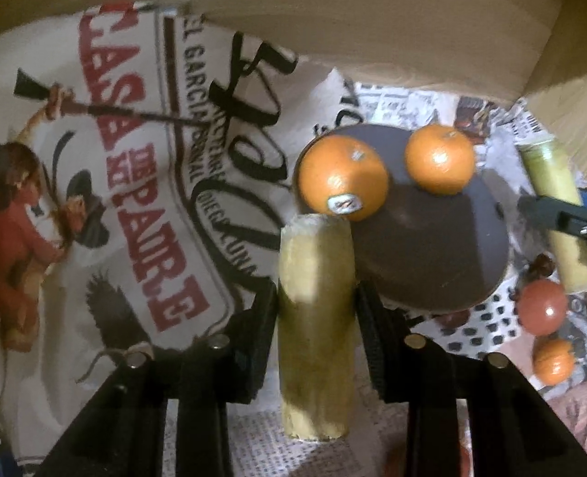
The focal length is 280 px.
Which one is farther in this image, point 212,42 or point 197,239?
point 197,239

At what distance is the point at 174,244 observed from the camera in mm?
186

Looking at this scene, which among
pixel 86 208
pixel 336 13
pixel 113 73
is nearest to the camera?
pixel 113 73

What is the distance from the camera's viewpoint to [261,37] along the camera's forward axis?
0.741 ft

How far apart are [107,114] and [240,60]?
95 mm

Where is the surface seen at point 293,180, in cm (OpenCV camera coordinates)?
(0.0, -4.1, 20.0)

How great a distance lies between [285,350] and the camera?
4.16 inches

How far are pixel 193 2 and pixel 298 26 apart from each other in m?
0.11

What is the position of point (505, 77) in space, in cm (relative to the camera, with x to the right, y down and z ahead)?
(33.0, -24.9, 29.4)

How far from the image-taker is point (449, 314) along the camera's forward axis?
17.6cm

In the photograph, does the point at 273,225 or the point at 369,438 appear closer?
the point at 369,438

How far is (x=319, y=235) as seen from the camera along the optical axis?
0.11 m

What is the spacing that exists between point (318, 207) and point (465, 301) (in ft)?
0.39

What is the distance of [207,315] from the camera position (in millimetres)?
165

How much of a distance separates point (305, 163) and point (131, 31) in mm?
141

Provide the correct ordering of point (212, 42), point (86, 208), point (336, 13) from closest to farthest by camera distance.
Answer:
point (212, 42), point (86, 208), point (336, 13)

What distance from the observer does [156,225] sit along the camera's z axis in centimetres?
19.4

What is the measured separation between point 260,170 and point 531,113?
1.509 ft

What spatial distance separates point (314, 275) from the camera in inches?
4.05

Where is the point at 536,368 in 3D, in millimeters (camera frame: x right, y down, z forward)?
(178, 105, 135)

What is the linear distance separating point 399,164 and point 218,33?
19.1 centimetres

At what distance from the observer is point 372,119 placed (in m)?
0.30

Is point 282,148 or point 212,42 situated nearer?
point 212,42
